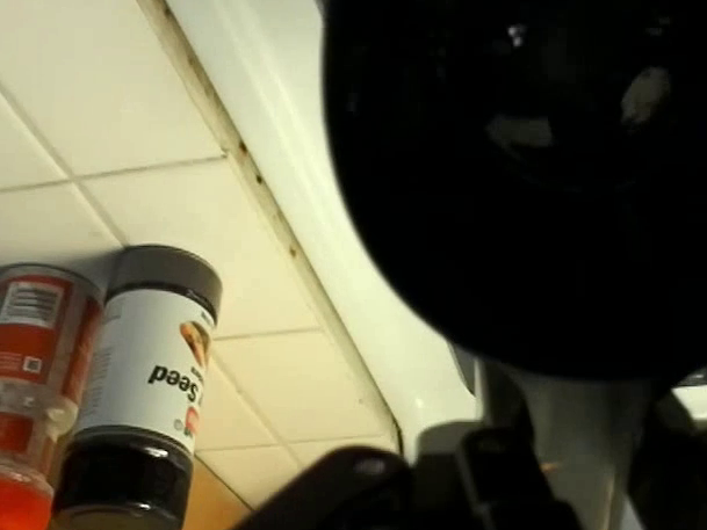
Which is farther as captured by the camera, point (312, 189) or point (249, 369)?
point (249, 369)

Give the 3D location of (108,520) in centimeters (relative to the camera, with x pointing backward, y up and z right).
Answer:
(-29.9, -8.9, -8.5)

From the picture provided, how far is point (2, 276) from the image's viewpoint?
0.365 meters

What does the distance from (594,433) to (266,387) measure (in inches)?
12.72

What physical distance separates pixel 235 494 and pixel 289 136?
31.8 cm

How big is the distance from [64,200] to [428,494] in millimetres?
249

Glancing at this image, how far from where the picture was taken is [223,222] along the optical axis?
33.9 cm

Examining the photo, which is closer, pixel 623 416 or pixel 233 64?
pixel 623 416

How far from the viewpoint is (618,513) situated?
143 millimetres

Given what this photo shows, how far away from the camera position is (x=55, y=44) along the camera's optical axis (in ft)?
0.896

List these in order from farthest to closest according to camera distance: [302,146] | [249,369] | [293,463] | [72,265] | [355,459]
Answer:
[293,463], [249,369], [72,265], [302,146], [355,459]

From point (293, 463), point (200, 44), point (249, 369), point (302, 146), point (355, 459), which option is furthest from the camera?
point (293, 463)

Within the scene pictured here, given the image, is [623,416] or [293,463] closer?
[623,416]

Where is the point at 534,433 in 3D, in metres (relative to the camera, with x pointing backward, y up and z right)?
(-0.134, -0.027, 0.029)

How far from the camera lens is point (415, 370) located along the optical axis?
0.443 metres

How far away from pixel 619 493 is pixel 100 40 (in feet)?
0.687

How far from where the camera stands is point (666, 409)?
0.447ft

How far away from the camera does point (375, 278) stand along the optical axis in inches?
14.92

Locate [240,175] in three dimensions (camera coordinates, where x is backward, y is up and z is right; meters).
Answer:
(-0.319, 0.033, -0.041)

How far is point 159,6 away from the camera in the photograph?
268 millimetres

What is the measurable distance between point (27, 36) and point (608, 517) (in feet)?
0.732

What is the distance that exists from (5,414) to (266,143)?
0.142 metres

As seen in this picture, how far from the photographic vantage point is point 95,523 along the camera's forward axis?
0.303 metres
